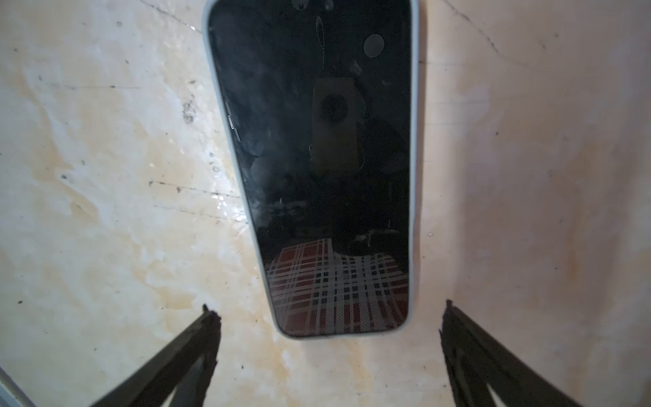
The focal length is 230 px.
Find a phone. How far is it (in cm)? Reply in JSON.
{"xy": [315, 64], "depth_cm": 8.3}
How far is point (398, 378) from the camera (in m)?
0.149
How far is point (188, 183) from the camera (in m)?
0.107
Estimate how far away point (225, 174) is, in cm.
10.6
